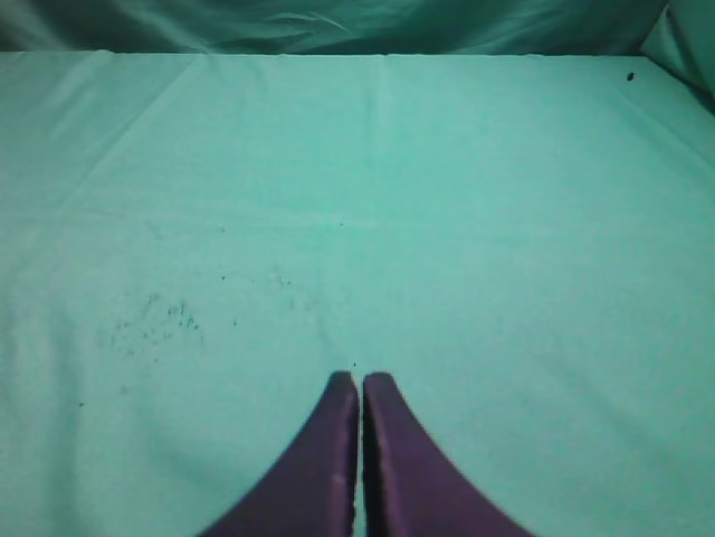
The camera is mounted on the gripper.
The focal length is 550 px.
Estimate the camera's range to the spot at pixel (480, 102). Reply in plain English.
The spot at pixel (480, 102) is at a depth of 51.4 cm.
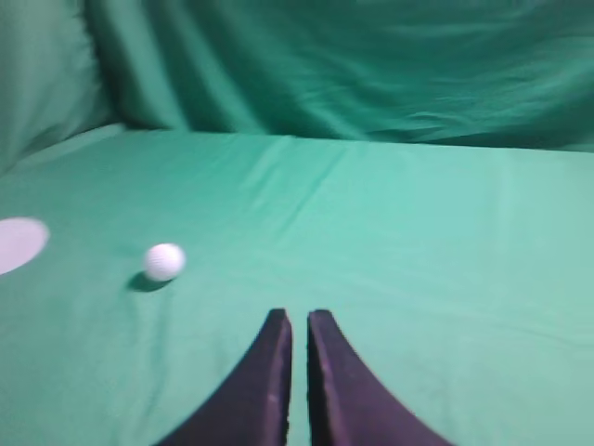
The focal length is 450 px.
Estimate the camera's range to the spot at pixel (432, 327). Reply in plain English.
The spot at pixel (432, 327) is at a depth of 38.8 cm.
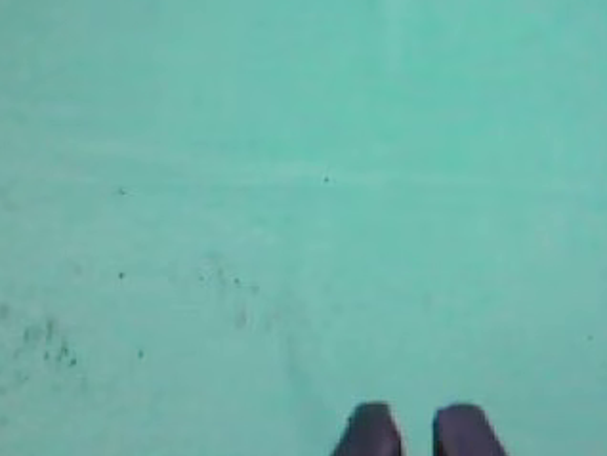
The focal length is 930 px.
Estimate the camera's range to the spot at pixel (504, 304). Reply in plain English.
The spot at pixel (504, 304) is at a depth of 31.7 cm.
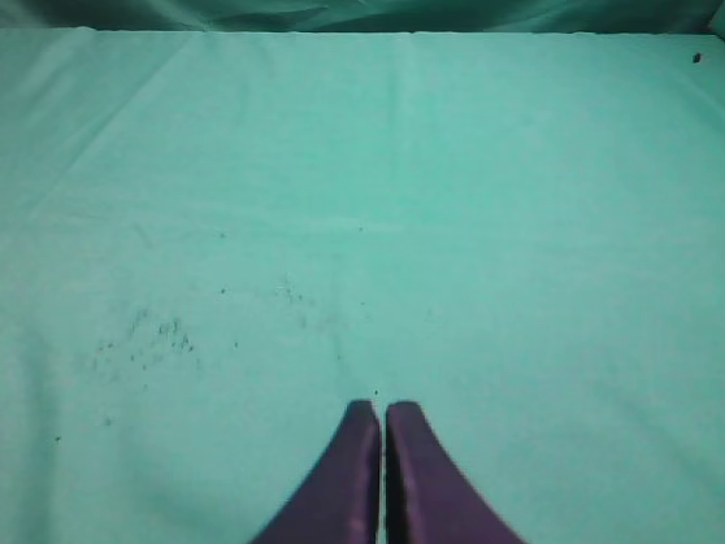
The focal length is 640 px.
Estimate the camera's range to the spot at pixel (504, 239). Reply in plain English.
The spot at pixel (504, 239) is at a depth of 36.2 cm.
